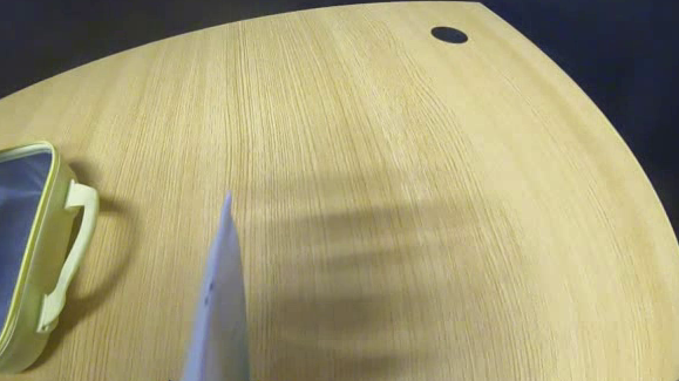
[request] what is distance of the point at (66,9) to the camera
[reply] approx. 0.425 m
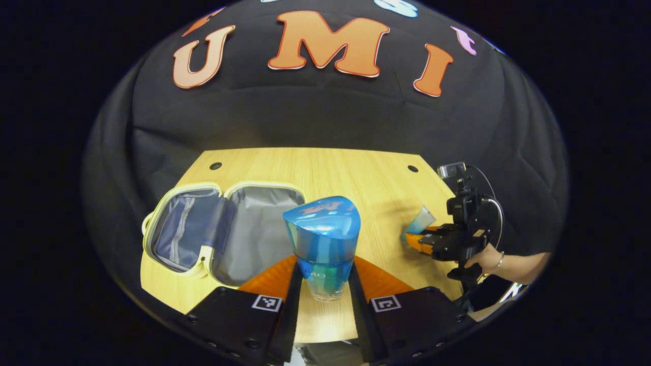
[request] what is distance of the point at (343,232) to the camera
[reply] approx. 0.089 m
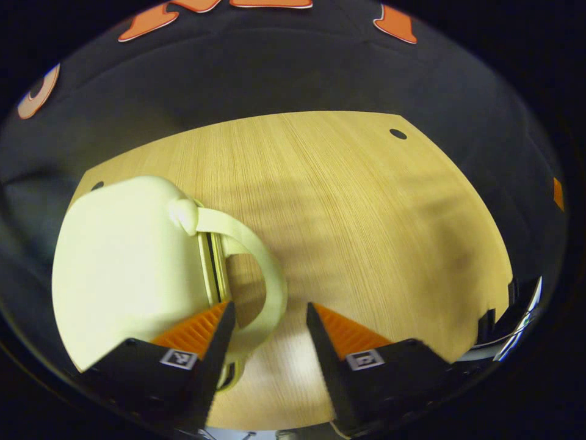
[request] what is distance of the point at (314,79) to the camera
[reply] approx. 0.353 m
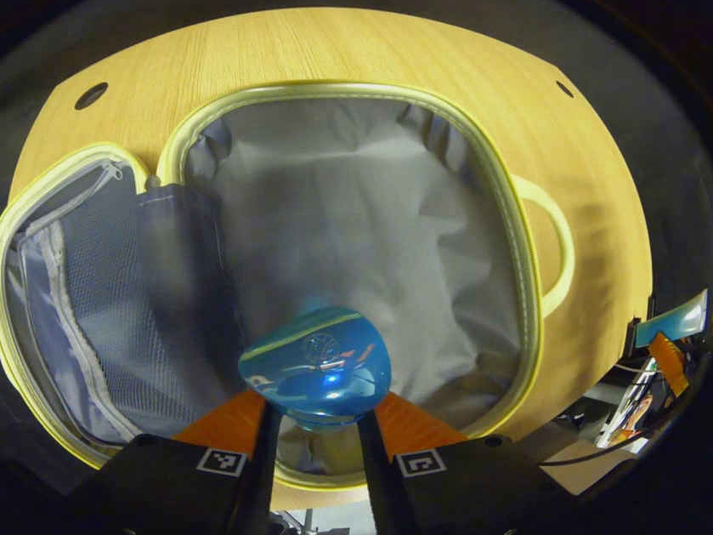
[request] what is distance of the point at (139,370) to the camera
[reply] approx. 0.147 m
